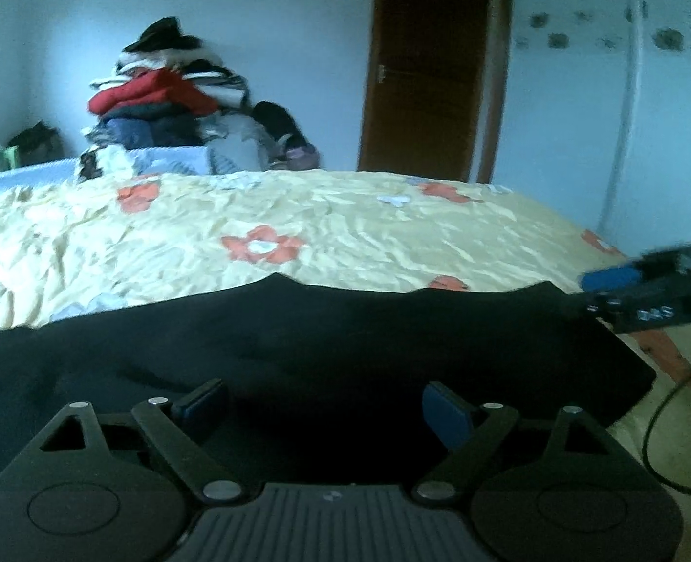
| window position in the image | Not in the image |
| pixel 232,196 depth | 0.56 m |
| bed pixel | 384,225 |
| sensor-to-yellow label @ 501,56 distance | No yellow label in view |
